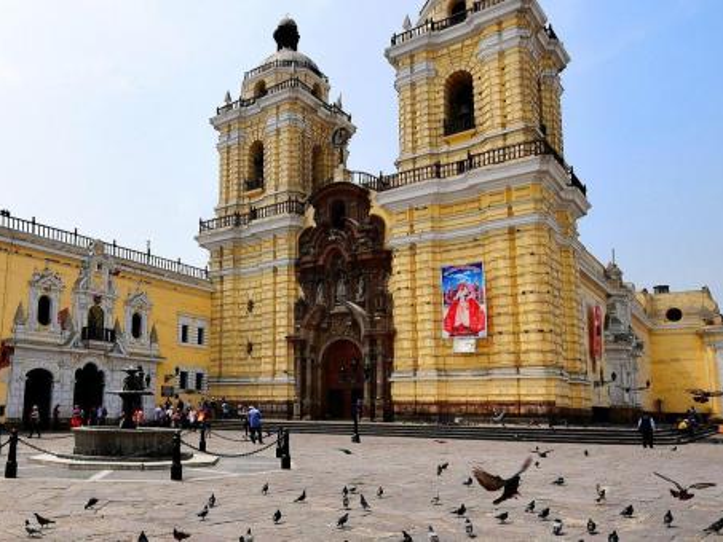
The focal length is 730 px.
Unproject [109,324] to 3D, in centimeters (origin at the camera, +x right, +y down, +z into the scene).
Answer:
(-1035, 220, 2914)

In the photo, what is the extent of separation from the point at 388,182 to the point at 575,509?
2258cm

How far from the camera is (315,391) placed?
32.0 metres

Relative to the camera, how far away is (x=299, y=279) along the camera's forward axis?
33.3 meters

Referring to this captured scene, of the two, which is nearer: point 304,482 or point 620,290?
point 304,482

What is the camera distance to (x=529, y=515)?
8.70 m

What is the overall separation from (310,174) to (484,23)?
11122 millimetres

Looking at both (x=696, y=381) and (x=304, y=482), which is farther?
(x=696, y=381)

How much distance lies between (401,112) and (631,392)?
73.5ft

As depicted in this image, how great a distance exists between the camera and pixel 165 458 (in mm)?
13334

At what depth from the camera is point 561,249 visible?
28828mm

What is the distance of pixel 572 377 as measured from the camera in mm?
27346

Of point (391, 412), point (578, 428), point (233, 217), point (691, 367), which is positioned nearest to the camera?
point (578, 428)

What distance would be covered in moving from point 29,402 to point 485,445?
53.7ft

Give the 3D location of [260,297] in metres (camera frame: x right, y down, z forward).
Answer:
(-4.75, 1.24, 34.20)

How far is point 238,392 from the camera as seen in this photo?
33.8 m

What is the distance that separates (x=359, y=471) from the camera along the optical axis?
532 inches

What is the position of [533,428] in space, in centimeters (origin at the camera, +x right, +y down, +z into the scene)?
(539, 500, 2432)

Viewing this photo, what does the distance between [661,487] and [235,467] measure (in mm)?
7033

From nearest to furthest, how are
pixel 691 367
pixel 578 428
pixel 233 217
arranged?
pixel 578 428 → pixel 233 217 → pixel 691 367

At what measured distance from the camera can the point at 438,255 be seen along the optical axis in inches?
1141

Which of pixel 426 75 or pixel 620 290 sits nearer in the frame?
pixel 426 75

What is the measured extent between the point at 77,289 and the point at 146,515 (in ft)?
72.9
